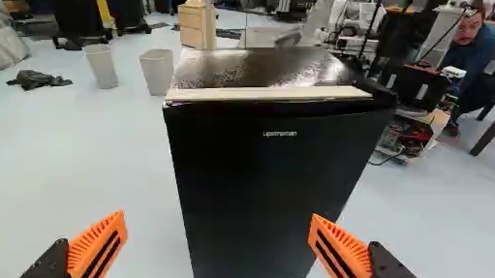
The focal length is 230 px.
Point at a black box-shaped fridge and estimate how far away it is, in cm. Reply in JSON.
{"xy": [274, 128], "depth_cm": 48.0}
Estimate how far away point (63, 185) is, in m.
1.426
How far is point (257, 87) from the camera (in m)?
0.517
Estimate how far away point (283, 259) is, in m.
0.835
